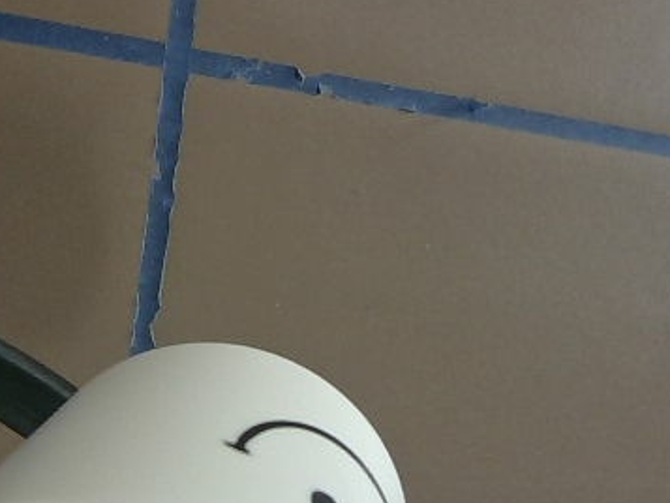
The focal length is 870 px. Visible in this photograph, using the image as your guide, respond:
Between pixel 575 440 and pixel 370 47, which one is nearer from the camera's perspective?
pixel 370 47

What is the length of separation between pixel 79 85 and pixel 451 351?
0.172 metres

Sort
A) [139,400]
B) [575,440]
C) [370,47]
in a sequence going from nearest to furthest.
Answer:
[139,400] → [370,47] → [575,440]

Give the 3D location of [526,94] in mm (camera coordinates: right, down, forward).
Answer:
(77, -63, 349)

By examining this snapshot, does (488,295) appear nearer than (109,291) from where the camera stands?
No

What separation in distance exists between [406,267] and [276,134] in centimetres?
7.2

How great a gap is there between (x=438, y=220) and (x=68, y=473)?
0.792 feet

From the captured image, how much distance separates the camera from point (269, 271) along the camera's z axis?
1.072ft

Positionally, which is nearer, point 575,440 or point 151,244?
point 151,244

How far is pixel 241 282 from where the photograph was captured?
12.77 inches

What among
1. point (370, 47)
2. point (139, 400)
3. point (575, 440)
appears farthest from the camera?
point (575, 440)

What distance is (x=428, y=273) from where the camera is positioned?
0.341 meters

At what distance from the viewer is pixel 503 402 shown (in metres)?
0.351

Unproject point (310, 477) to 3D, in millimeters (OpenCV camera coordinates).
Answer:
(-4, 35, 137)

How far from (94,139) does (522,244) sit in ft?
0.558

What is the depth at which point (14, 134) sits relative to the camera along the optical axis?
305 mm

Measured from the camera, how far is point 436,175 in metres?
0.341

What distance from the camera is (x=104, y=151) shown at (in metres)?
0.312

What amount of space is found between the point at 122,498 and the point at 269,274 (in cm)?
21.6

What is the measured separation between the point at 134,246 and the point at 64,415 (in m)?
0.182

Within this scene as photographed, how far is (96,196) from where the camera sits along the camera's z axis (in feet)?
1.023

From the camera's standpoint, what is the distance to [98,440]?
0.127 m

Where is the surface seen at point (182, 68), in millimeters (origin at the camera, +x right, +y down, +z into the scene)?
(-56, -67, 317)
